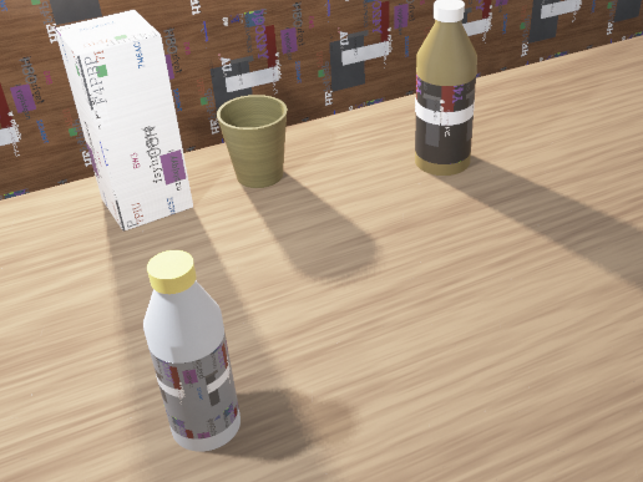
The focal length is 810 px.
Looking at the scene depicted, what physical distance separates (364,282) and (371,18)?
27.40 inches

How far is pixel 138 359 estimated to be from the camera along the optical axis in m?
0.71

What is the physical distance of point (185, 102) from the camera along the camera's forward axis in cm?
128.5

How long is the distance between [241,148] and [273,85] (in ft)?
1.61

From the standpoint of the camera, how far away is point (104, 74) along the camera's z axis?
0.75 meters

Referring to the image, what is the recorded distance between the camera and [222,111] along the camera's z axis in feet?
2.90

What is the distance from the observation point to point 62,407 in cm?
66.9

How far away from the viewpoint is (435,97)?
84.7 cm

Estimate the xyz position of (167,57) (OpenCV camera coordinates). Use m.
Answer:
(-0.227, -0.271, 1.233)

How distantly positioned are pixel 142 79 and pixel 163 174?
0.350 ft

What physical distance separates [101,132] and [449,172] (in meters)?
0.37

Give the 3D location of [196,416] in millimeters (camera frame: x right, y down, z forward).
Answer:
(-91, 128, 600)

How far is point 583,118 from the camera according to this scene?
0.99 m

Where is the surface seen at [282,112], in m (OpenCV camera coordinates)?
(-0.042, -0.138, 0.886)

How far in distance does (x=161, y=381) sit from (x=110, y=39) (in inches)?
13.25

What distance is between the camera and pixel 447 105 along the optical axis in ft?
2.78

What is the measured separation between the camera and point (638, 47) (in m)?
1.13
